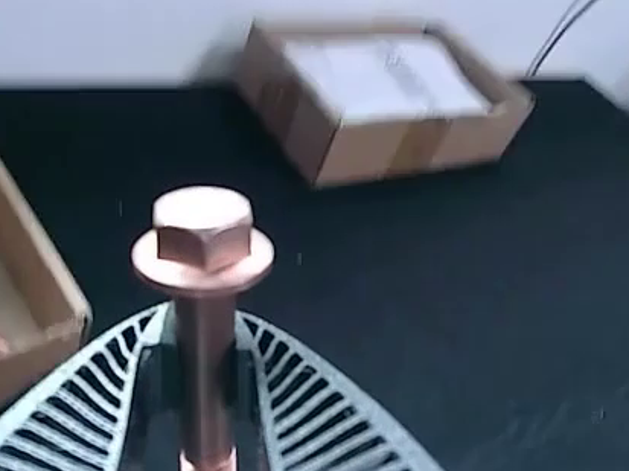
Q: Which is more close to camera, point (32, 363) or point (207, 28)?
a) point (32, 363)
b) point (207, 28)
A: a
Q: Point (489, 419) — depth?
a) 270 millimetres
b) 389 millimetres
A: b
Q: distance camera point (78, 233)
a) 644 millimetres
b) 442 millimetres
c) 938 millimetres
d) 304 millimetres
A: b
